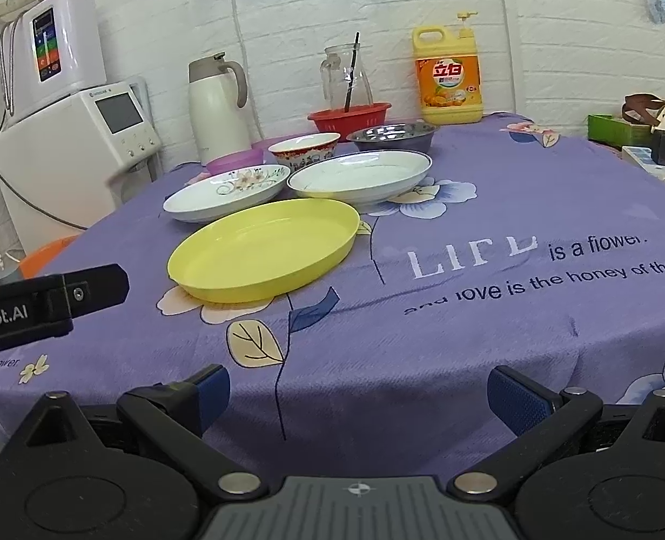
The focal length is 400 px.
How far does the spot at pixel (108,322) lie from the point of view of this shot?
about 31.1 cm

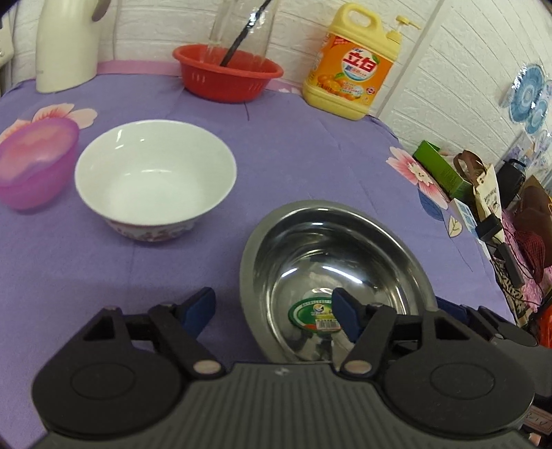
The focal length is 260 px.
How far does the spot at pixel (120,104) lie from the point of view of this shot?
about 26.7 cm

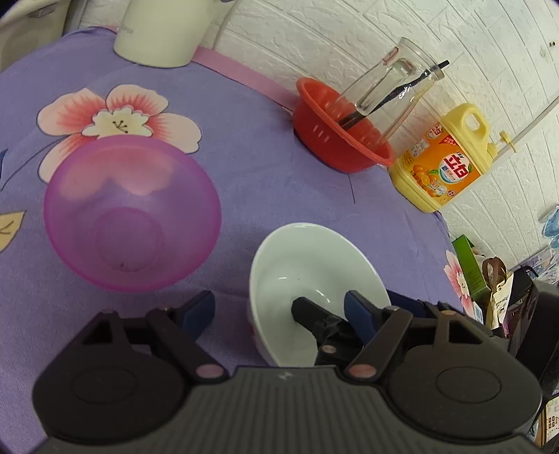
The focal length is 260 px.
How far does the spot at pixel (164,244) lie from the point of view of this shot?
about 15.7 cm

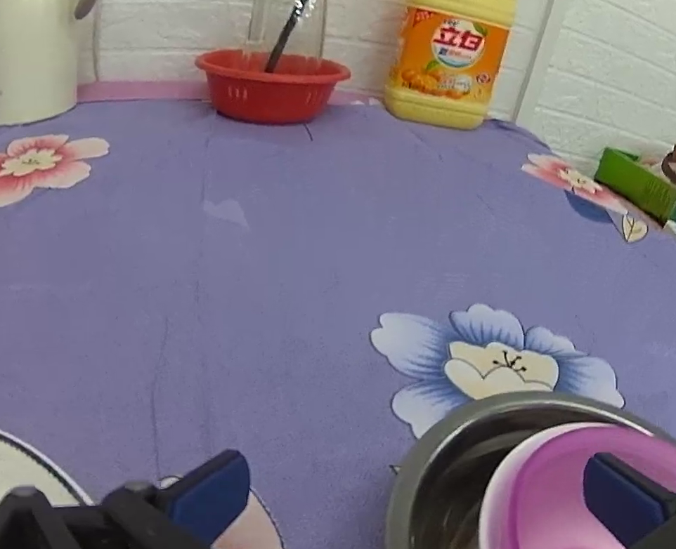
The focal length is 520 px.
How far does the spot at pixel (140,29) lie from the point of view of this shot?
about 62.3 cm

